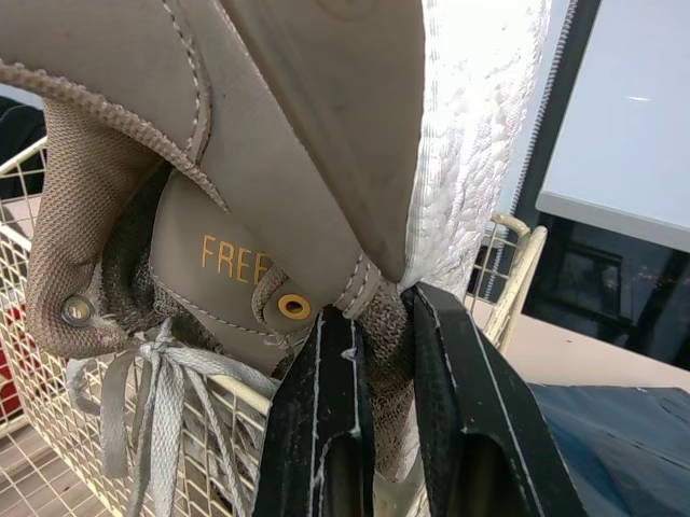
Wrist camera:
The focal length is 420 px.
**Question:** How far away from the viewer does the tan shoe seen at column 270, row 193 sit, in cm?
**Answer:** roughly 6.7 cm

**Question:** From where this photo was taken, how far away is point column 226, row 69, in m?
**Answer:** roughly 0.061 m

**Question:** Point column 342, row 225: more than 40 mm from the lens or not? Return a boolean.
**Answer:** true

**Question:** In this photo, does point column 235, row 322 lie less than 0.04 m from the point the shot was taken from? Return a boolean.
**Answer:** false

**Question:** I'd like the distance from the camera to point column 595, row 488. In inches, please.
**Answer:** roughly 10.5 in

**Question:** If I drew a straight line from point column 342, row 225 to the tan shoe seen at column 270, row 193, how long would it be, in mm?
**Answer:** roughly 13 mm

